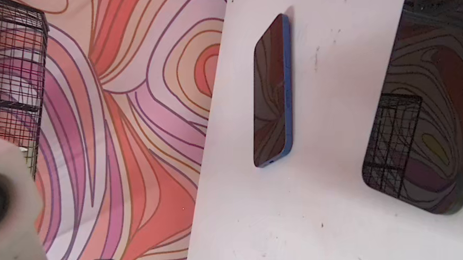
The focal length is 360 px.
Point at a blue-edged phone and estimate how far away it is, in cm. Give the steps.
Location: (273, 59)
Edge pixels: (272, 21), (272, 161)
Span in pixels = 161 - 21 = 140 px
True span ≈ 15.3 cm
Distance from the camera = focal length · true span / span in pixels = 360 · 15.3 / 140 = 39.3 cm
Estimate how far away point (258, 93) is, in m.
0.423
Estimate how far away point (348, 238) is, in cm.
26.0
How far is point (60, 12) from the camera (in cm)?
59.0
